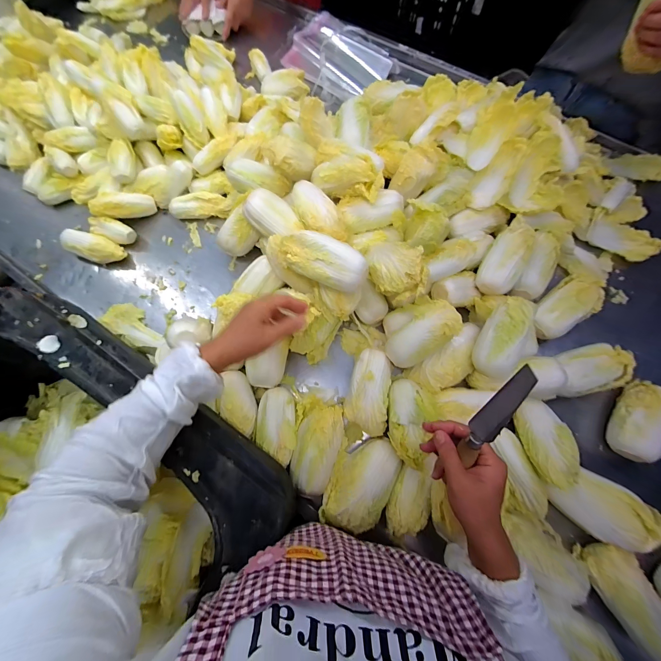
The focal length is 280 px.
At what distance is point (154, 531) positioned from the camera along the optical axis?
0.380 meters

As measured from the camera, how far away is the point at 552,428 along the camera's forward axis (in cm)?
42.7

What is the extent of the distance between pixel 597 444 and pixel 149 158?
1.084 meters

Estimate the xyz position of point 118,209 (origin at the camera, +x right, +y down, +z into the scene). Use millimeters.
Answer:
(-456, -259, 611)

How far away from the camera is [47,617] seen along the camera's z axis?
0.579 ft

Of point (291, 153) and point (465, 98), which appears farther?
point (465, 98)

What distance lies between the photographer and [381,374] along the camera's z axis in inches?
19.12

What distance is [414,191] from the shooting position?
0.559 m

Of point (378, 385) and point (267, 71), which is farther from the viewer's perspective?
point (267, 71)

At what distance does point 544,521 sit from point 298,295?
0.528 m

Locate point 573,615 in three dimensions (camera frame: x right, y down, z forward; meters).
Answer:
(0.323, 0.379, 0.378)

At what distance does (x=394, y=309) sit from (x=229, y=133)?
54.5 cm

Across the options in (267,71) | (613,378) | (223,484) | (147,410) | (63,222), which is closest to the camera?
(147,410)

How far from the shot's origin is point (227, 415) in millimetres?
476

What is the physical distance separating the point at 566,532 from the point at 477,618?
33.8 centimetres

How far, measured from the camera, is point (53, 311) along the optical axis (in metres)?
0.446

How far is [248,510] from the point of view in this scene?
352 millimetres

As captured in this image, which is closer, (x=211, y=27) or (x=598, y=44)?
(x=598, y=44)

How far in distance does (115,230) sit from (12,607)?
2.115 ft

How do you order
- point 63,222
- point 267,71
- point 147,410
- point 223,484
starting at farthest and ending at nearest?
point 267,71
point 63,222
point 223,484
point 147,410

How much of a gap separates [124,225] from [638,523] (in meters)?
1.044

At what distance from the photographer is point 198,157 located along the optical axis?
2.030 ft

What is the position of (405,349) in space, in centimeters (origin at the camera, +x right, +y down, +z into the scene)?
(12.7, 3.2, 48.5)
